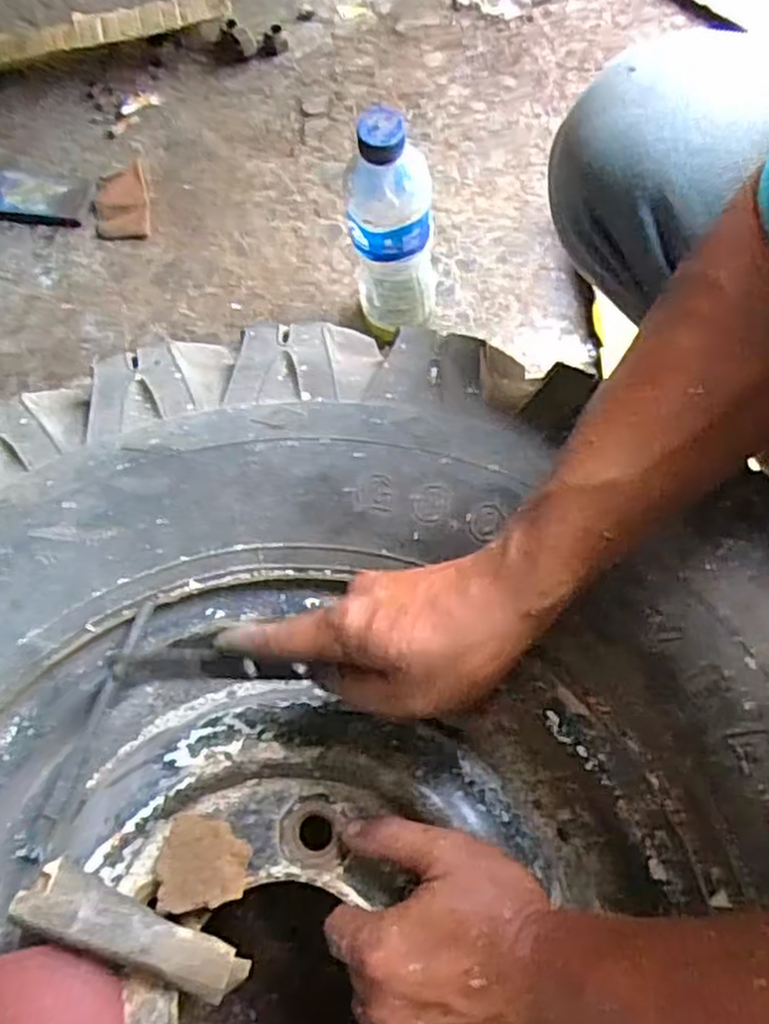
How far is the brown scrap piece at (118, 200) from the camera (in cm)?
79.6
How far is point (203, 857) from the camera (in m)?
0.43
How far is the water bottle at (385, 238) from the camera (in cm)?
62.5
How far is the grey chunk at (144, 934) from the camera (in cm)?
41.2
